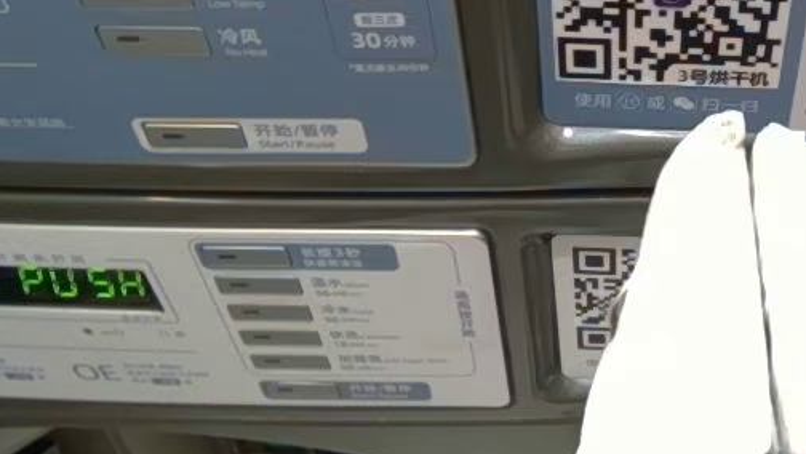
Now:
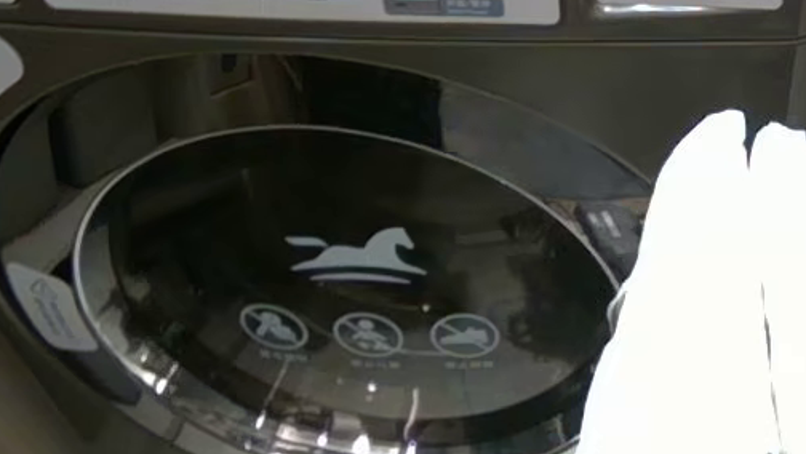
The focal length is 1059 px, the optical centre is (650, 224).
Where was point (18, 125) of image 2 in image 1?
out of view
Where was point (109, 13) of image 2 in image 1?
out of view
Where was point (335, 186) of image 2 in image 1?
out of view
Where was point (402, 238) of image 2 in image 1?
out of view
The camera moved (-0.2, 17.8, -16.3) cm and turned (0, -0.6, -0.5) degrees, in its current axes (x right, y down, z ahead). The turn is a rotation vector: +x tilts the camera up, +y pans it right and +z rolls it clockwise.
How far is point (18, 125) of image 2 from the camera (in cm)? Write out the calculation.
Match in image 1: out of view, so can't triangulate
Estimated depth ≈ 66.9 cm
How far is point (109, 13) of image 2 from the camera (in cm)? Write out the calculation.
Match in image 1: out of view, so can't triangulate
Estimated depth ≈ 57.3 cm
